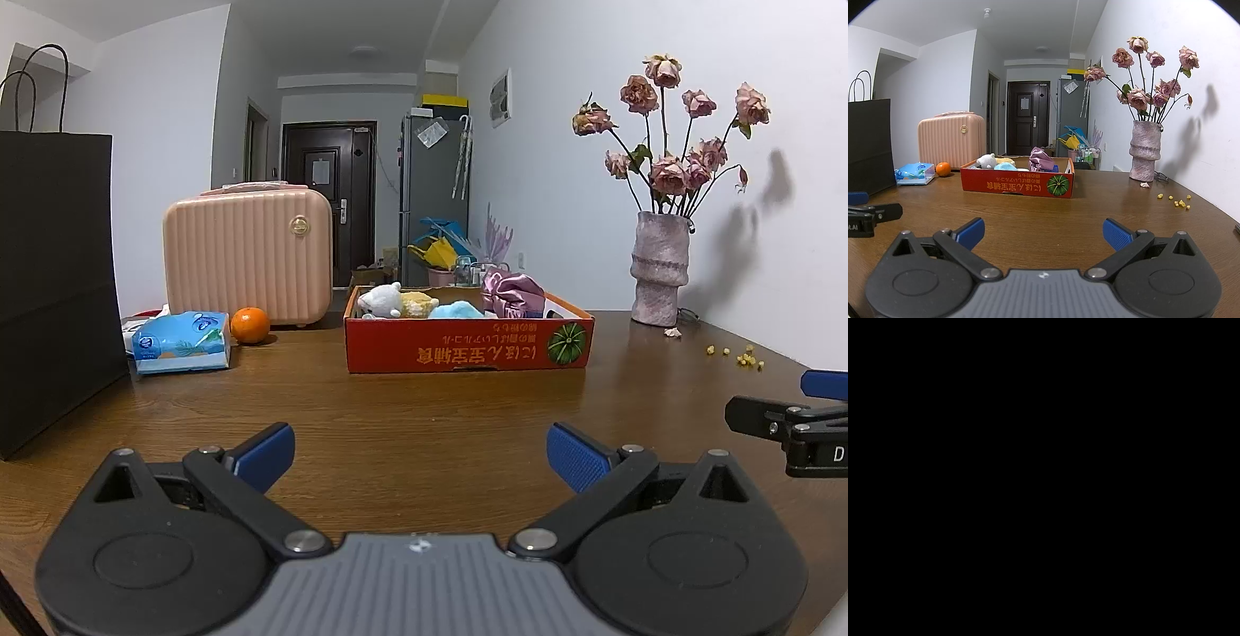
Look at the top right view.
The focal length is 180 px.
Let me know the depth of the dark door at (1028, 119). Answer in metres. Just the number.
4.878
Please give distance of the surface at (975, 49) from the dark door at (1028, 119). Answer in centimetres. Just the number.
264.8
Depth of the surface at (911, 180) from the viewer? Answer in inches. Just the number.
20.6
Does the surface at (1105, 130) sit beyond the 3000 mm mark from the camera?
no
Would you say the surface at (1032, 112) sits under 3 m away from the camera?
no
